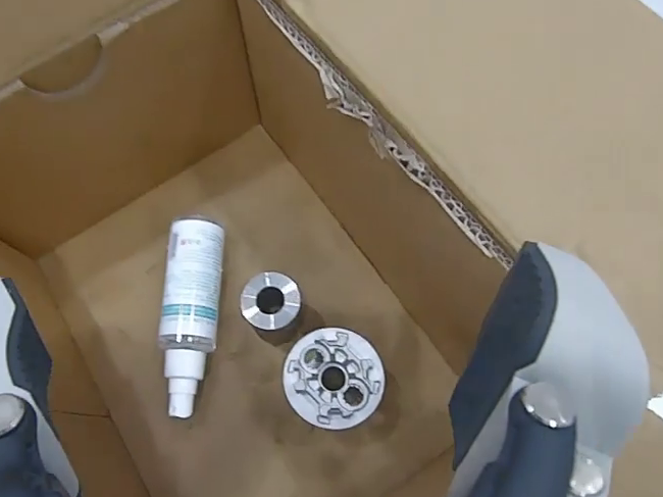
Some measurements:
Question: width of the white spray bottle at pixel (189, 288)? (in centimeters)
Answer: 3.7 cm

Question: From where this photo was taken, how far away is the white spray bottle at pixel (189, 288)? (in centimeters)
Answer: 32.4 cm

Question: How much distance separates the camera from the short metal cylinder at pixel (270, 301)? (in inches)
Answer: 12.5 in

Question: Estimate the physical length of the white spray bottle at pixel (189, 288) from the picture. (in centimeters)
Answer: 12.9 cm

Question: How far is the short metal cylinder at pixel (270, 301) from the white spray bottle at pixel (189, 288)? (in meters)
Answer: 0.054 m

